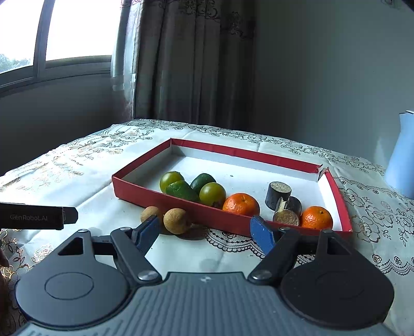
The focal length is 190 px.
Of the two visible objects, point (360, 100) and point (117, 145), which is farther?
point (360, 100)

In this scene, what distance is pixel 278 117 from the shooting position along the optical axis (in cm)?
114.9

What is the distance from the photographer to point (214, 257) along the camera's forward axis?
180mm

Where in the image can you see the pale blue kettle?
[403, 152]

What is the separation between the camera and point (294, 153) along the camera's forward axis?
48.3cm

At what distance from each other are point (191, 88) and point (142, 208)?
77.8 cm

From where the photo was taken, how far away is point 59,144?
2.224 ft

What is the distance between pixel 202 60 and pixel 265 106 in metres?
0.549

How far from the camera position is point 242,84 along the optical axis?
1188 mm

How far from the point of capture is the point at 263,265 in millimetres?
61

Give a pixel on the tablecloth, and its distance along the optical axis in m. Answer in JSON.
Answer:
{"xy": [181, 253], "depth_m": 0.180}

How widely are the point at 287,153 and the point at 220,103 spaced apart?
0.780m

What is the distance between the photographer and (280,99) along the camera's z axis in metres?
1.109

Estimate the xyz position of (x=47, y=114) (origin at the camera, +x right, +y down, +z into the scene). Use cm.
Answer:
(-67.3, -24.6, 59.7)

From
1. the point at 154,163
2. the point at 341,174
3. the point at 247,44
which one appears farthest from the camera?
the point at 247,44

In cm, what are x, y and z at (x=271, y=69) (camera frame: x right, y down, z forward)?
(43.3, -66.7, 108.3)

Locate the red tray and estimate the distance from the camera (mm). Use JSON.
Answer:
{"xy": [258, 155], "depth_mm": 353}

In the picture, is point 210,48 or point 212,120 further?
point 212,120

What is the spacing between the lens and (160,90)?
0.732m

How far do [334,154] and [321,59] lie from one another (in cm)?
73.2
